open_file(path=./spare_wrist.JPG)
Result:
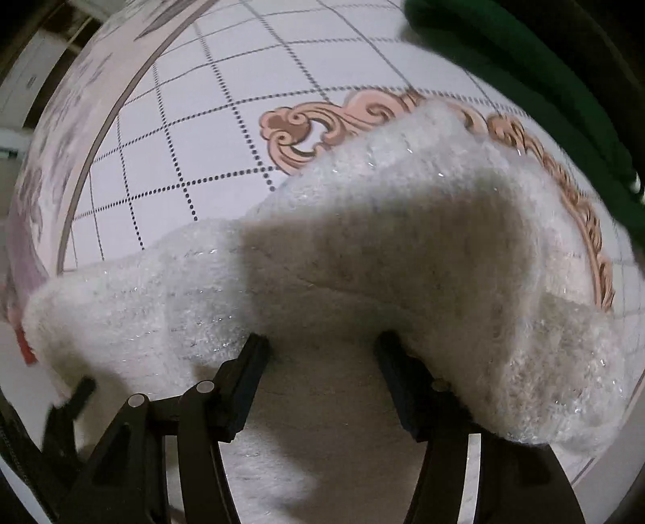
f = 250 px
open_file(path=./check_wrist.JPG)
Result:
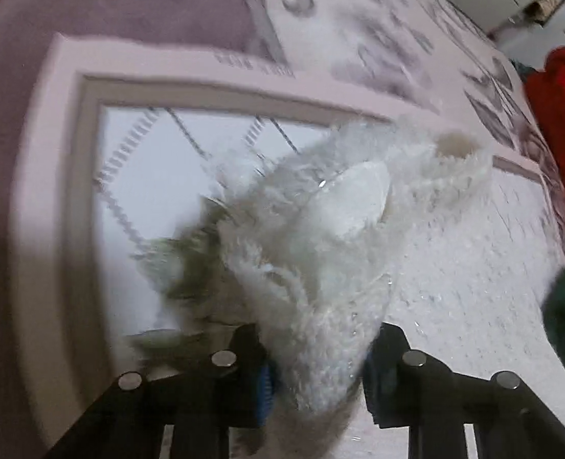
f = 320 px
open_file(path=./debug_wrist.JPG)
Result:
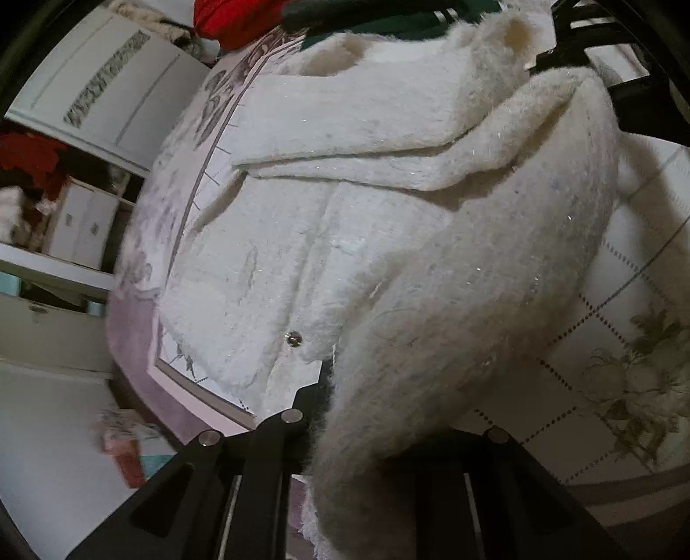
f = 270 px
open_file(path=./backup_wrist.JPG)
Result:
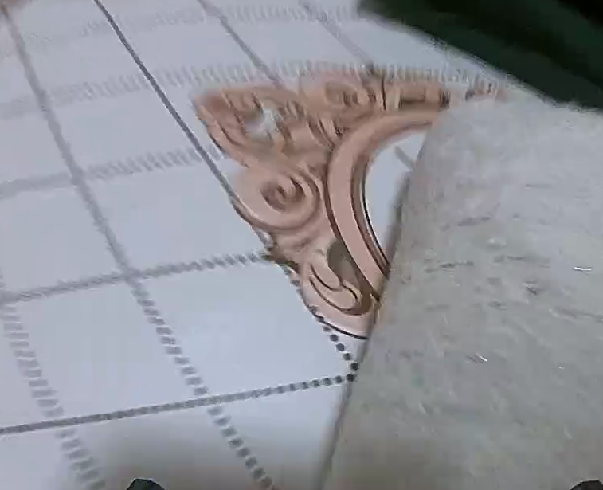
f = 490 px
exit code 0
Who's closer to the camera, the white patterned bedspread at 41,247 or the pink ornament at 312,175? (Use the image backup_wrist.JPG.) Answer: the white patterned bedspread
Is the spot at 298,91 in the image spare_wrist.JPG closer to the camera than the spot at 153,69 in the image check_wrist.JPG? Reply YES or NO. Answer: YES
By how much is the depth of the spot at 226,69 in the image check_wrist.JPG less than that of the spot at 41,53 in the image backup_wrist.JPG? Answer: 2.5 in
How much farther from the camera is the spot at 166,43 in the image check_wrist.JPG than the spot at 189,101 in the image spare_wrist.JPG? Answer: 3.3 in
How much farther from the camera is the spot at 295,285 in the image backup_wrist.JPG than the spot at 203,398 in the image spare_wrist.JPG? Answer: 5.0 in
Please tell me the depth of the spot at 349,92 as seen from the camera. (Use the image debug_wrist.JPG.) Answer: 10.1 in
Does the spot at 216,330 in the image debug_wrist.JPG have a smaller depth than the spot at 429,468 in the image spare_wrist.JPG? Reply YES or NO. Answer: NO
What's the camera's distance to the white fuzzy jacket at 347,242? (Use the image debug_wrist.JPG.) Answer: 8.8 in
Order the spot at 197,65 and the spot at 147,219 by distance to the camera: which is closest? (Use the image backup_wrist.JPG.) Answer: the spot at 147,219
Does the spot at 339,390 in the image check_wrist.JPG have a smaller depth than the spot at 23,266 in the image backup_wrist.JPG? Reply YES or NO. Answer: YES
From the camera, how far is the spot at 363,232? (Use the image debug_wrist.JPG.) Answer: 8.6 in
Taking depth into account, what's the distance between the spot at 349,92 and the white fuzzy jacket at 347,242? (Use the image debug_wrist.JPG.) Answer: 7.5 in
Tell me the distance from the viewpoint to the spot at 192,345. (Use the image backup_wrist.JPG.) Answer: 7.0 in
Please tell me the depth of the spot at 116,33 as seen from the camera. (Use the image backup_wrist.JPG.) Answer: 9.8 in
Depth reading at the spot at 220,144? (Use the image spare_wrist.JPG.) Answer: 3.0 in
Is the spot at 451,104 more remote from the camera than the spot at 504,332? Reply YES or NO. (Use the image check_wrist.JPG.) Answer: YES
